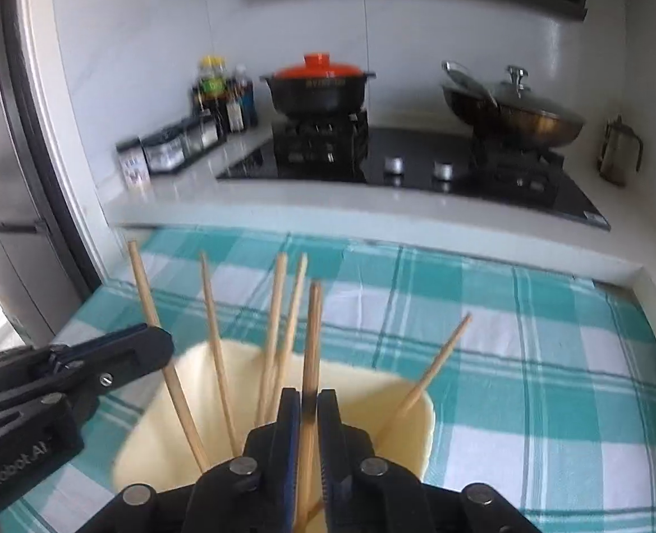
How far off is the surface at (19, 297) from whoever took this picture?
Around 942 millimeters.
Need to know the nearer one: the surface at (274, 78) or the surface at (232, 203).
The closer one is the surface at (232, 203).
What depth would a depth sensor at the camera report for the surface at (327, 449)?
Somewhere near 86 millimeters.
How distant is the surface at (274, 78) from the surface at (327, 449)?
My estimate is 730 millimeters.
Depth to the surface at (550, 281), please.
The camera is 437 millimeters from the surface at (550, 281).
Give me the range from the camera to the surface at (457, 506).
It's 65 millimeters away.
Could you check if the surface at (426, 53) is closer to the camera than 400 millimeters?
Nope
